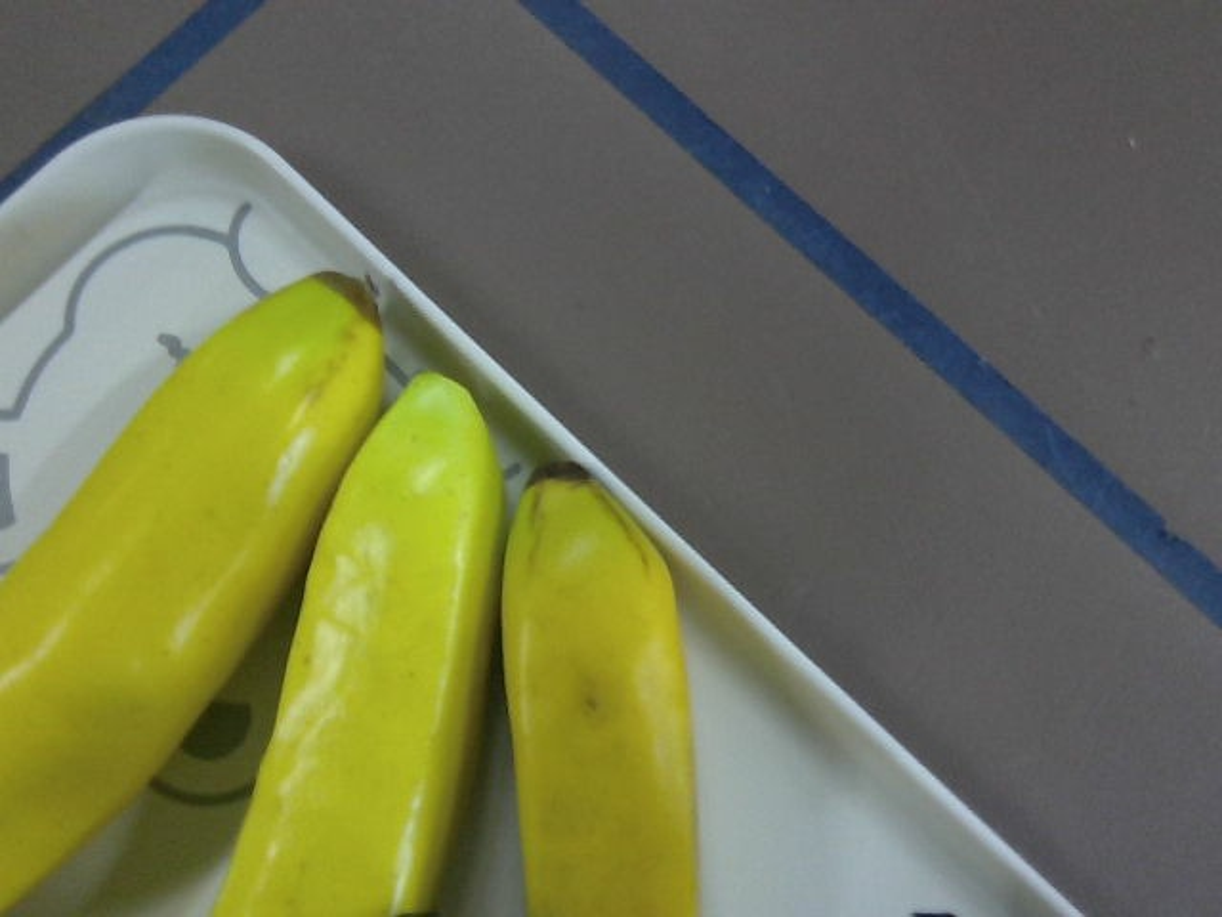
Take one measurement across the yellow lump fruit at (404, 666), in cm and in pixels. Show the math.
Actual size ≈ 3.5 cm
Endpoints: (295, 636), (486, 689)
Apparent size = √((486 − 295)² + (689 − 636)²) = 198 px
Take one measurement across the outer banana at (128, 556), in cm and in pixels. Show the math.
Actual size ≈ 3.9 cm
Endpoints: (65, 508), (245, 647)
Apparent size = √((245 − 65)² + (647 − 508)²) = 227 px
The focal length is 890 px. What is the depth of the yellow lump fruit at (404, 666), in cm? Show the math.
Depth = focal length × actual size / apparent size = 890 × 3.5 / 198 = 15.7 cm
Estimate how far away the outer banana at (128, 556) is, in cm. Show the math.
Depth = focal length × actual size / apparent size = 890 × 3.9 / 227 = 15.3 cm
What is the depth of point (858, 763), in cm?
18.0
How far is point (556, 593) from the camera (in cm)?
15.4
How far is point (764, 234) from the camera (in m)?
0.198
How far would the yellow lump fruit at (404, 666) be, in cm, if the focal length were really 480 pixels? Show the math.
Depth = focal length × actual size / apparent size = 480 × 3.5 / 198 = 8.5 cm
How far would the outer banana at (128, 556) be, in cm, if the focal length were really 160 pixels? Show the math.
Depth = focal length × actual size / apparent size = 160 × 3.9 / 227 = 2.7 cm
